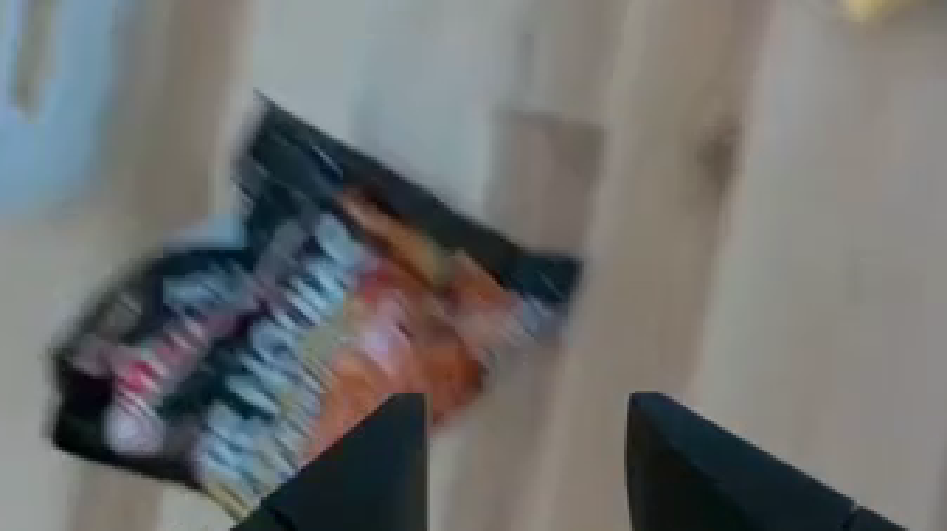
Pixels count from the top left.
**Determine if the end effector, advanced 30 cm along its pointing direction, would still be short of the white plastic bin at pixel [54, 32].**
No.

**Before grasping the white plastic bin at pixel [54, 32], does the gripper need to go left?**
Yes.

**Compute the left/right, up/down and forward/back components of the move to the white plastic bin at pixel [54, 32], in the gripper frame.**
12.6 cm to the left / 3.2 cm up / 18.1 cm forward.

